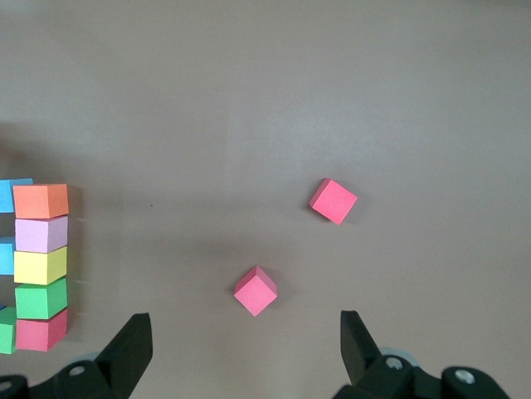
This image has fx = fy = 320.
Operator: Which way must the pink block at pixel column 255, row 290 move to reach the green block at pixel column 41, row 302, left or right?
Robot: Left.
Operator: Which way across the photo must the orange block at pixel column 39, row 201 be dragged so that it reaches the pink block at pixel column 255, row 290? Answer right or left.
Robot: Right.
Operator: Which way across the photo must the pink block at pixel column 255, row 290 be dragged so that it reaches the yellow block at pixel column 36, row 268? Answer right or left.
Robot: Left.
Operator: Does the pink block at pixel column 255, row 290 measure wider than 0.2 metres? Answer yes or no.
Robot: No.
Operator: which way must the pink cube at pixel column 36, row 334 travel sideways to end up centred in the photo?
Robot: Right.
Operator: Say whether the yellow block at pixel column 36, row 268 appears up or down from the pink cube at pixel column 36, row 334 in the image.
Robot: Up.
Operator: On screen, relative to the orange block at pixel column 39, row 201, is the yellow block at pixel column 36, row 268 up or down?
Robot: Down.
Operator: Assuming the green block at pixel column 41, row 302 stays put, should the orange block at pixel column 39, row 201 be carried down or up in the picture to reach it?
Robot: Down.
